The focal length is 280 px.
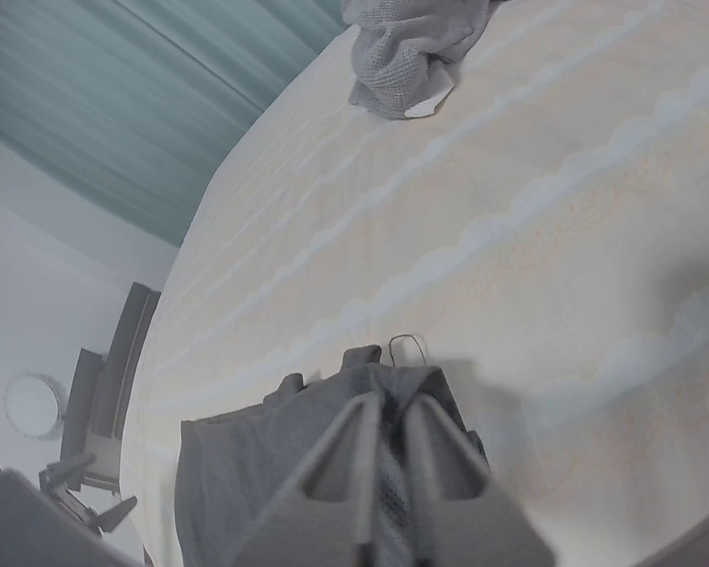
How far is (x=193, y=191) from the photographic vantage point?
1.779 m

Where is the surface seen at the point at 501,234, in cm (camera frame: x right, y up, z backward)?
(6.4, 2.1, -10.8)

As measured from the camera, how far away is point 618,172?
0.247ft

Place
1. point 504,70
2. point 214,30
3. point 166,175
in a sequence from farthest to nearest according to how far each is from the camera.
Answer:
point 166,175
point 214,30
point 504,70

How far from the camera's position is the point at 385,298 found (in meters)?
0.145

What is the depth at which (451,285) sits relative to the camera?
0.392ft

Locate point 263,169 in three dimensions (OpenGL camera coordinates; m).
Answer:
(-0.173, 0.207, -0.478)

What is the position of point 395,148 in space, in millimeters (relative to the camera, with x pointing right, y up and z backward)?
(30, 101, -191)

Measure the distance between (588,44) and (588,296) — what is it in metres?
0.163

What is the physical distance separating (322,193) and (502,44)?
20.3 centimetres

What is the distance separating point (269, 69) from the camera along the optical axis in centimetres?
110.4

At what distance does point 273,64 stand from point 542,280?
152.5cm

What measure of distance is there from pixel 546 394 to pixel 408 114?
7.95 inches

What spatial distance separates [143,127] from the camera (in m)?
1.310

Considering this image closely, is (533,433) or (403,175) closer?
(533,433)

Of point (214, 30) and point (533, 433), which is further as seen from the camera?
point (214, 30)

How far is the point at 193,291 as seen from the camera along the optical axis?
49.1 cm

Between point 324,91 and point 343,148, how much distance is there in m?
0.280

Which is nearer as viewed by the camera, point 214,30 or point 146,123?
point 214,30

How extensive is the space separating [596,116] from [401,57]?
0.432ft

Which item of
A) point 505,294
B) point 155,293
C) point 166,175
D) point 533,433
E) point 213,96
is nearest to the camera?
point 533,433

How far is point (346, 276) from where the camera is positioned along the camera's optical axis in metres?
0.176

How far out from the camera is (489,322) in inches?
3.97
